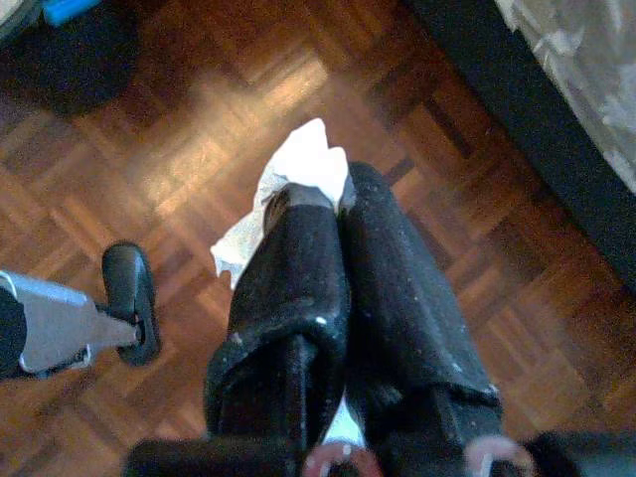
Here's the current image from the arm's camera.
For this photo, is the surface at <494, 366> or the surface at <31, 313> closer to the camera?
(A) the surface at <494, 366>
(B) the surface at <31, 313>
B
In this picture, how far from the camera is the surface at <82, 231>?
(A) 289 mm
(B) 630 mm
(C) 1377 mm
B
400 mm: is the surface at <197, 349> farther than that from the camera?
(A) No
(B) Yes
B
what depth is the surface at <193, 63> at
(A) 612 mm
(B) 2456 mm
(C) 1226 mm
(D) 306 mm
A
